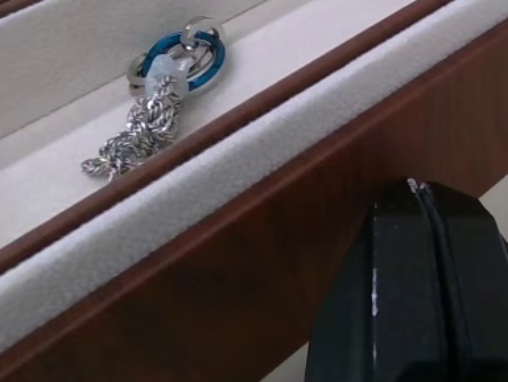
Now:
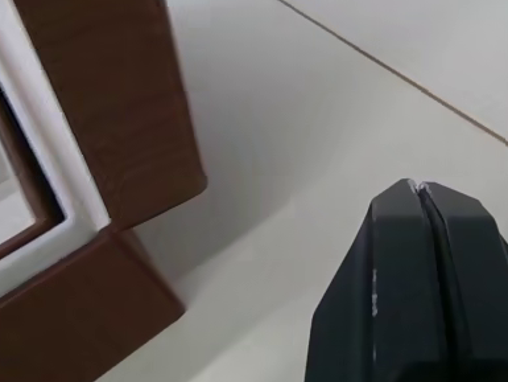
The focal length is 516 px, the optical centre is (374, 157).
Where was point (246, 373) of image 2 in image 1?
out of view
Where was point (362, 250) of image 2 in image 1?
on the gripper
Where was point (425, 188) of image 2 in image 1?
on the gripper
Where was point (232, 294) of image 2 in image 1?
out of view
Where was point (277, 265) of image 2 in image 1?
out of view
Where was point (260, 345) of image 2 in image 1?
out of view
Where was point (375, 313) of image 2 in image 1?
on the gripper
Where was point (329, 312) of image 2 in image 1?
on the gripper
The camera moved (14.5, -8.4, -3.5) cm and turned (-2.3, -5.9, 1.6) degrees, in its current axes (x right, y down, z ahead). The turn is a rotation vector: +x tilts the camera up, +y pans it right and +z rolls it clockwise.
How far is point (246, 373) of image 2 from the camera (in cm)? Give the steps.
Match in image 1: out of view, so can't triangulate
Depth by eye ≈ 16.4 cm
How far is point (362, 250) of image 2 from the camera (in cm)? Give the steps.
Match in image 1: it moves with the camera, so can't triangulate
Depth by eye ≈ 7.2 cm
